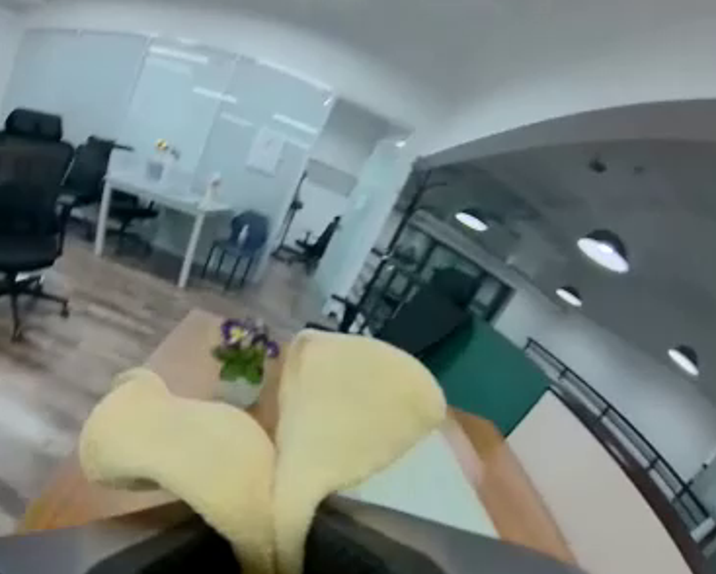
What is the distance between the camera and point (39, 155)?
100 cm
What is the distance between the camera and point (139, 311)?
165 cm
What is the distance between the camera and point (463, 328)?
153 cm
